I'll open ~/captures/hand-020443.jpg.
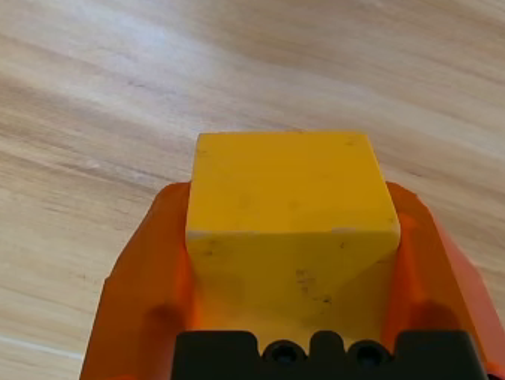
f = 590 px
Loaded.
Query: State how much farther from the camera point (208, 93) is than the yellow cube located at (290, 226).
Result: 10.8 cm
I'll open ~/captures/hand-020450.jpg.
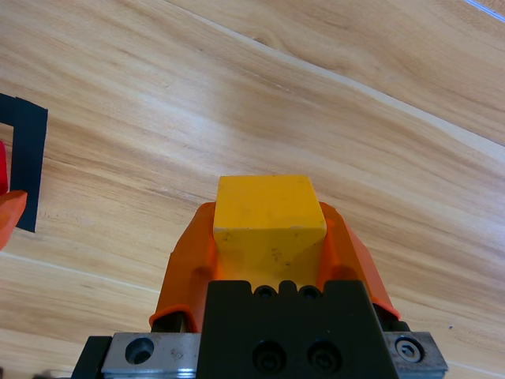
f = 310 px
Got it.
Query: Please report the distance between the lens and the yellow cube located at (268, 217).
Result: 11.7 cm
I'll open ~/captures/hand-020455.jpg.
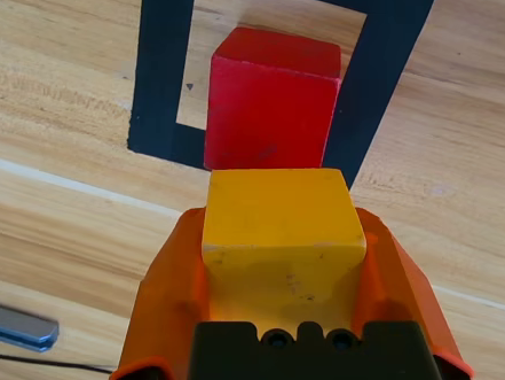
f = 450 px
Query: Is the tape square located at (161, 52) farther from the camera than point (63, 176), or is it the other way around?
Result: point (63, 176)
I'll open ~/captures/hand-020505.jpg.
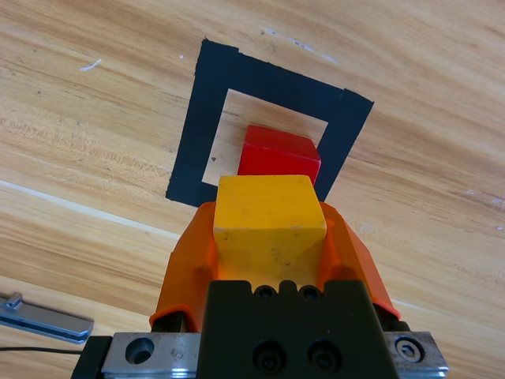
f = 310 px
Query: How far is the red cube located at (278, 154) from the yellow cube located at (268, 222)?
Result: 4.9 cm
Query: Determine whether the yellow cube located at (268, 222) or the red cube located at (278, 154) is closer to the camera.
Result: the yellow cube
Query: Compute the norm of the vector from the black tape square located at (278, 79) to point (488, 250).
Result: 19.3 cm
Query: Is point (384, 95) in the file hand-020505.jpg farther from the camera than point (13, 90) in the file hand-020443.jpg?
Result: no
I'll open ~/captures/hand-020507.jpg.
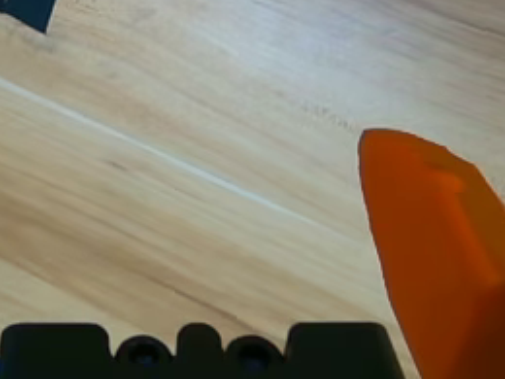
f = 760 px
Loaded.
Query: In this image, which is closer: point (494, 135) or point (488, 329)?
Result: point (488, 329)
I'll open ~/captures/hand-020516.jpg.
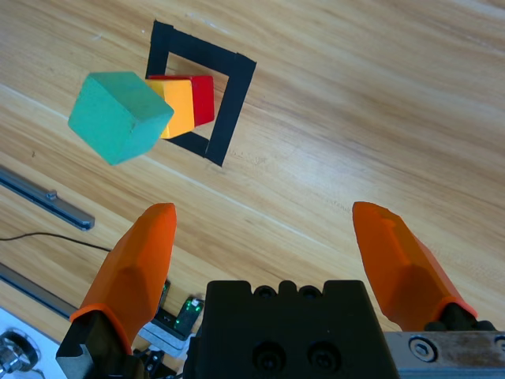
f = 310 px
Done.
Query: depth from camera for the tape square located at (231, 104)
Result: 28.0 cm
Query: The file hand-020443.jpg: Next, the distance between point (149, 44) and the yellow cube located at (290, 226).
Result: 12.3 cm
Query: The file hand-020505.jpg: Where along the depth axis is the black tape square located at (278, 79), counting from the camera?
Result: 17.5 cm
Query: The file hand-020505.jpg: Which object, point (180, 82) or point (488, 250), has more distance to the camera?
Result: point (488, 250)
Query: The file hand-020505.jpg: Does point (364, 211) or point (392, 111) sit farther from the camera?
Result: point (364, 211)
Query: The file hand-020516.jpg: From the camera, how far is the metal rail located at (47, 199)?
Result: 39.2 cm
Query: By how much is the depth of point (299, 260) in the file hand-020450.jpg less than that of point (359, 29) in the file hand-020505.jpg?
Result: 3.9 cm
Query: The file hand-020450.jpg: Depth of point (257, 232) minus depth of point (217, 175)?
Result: -11.5 cm
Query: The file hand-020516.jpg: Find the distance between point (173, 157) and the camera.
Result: 32.1 cm
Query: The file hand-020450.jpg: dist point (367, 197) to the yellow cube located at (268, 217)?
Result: 15.2 cm
